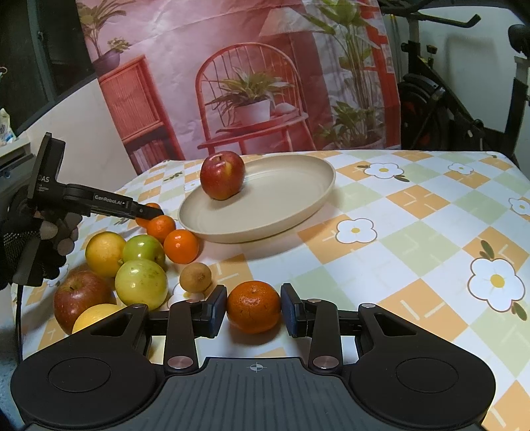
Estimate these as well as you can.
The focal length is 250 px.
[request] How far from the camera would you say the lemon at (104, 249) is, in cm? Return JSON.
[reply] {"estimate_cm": 23.8}
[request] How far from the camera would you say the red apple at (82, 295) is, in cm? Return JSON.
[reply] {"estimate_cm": 16.8}
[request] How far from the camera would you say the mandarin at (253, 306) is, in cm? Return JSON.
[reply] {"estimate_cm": 12.8}
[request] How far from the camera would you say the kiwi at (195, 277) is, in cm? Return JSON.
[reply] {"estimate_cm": 19.8}
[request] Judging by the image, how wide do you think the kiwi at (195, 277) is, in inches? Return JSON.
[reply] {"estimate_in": 1.1}
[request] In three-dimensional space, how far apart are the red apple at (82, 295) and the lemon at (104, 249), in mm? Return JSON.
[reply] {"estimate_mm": 80}
